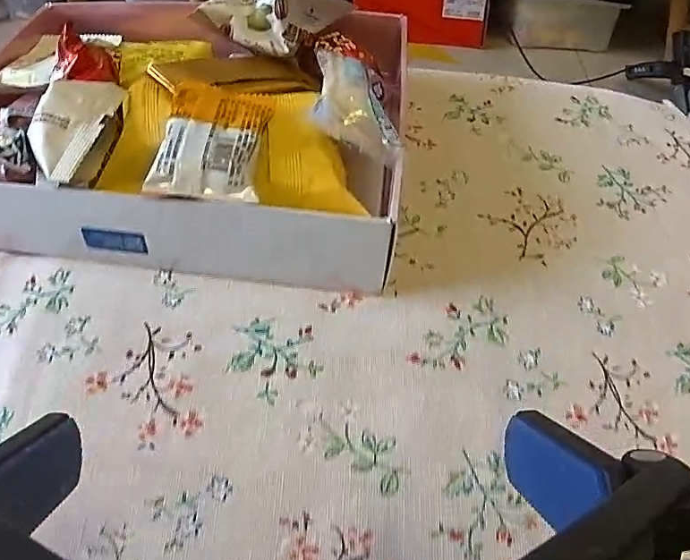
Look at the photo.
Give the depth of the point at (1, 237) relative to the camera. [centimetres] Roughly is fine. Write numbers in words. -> Twenty-eight centimetres
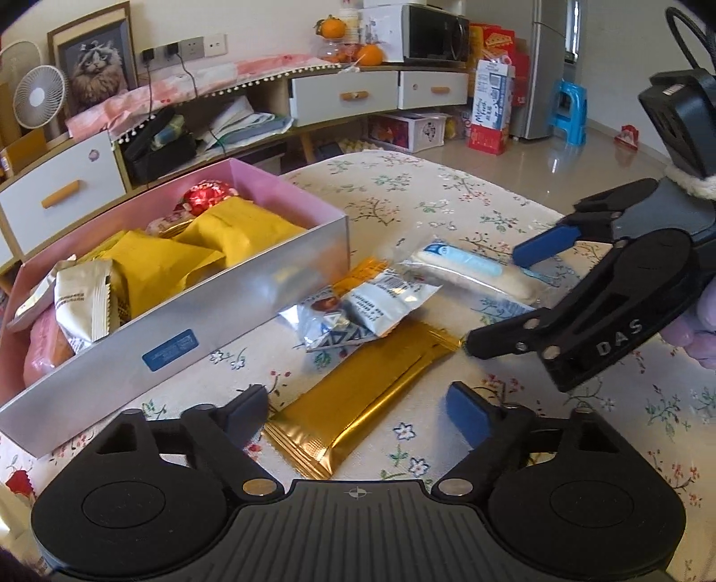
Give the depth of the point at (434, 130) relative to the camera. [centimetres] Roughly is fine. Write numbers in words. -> One hundred thirty-one centimetres
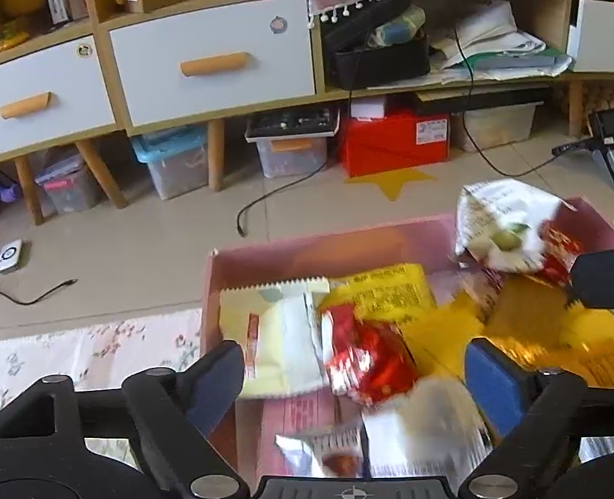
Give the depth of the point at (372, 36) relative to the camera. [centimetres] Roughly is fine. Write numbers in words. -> Seventy-eight centimetres
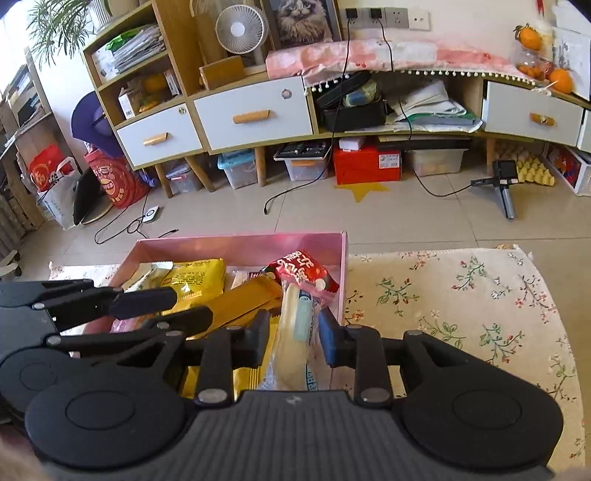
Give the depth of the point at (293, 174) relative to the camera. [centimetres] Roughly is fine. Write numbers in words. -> Ninety-five centimetres
